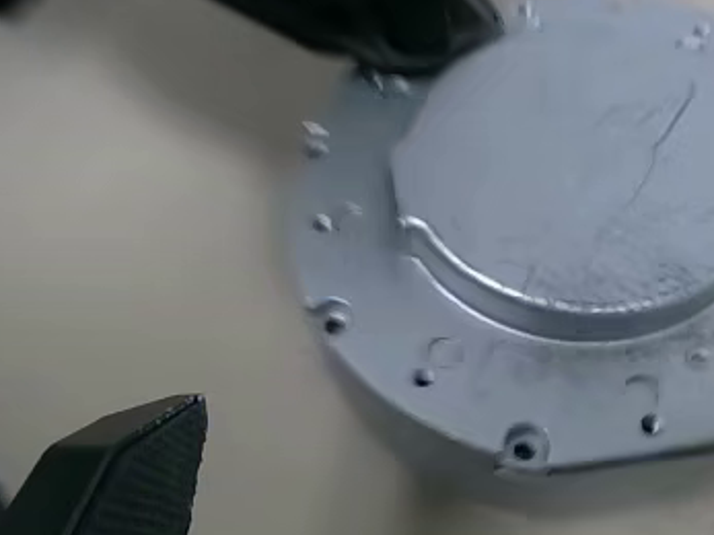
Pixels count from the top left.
Find the depth of pixel (556, 73). (in centimetres) A rough figure will do.
14cm.
Point to the lid, then give the depth in centimetres.
(593, 217), 12cm
